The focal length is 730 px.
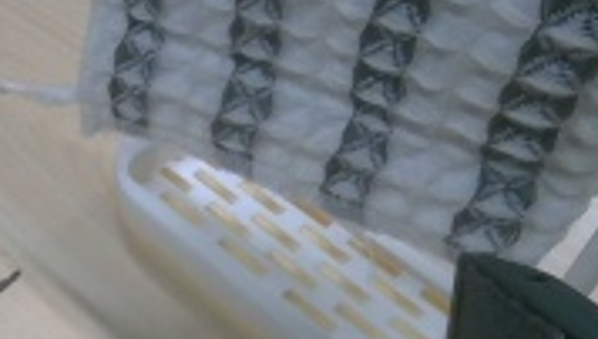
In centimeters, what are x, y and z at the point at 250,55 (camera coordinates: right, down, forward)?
(-1.3, -2.9, 19.3)

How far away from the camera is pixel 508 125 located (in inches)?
6.68

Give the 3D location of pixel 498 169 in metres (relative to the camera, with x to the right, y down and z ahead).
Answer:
(0.044, 0.001, 0.180)

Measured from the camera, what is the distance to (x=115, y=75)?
207 mm

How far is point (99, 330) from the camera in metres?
0.245

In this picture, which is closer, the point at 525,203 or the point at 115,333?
the point at 525,203

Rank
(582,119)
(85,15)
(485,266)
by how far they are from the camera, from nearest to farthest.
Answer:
(485,266) → (582,119) → (85,15)

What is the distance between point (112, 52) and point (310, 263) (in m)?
0.107

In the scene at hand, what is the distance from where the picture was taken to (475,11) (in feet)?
0.523

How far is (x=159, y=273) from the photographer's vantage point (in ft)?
0.878

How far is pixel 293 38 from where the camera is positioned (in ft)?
0.608

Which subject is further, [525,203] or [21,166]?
[21,166]

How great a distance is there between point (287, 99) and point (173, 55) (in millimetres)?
34

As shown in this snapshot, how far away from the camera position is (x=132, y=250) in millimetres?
273

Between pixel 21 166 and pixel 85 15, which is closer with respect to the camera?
pixel 21 166

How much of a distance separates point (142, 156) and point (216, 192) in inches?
1.26

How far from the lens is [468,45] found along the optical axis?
0.163 metres

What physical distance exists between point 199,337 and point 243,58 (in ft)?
0.344

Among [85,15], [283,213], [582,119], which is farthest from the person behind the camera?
[85,15]

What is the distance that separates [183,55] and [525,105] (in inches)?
3.43

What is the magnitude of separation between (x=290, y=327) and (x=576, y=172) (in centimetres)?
9.7

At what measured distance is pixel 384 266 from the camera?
27.1cm

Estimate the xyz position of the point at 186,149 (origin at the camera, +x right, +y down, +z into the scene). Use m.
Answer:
(-0.033, -0.006, 0.212)
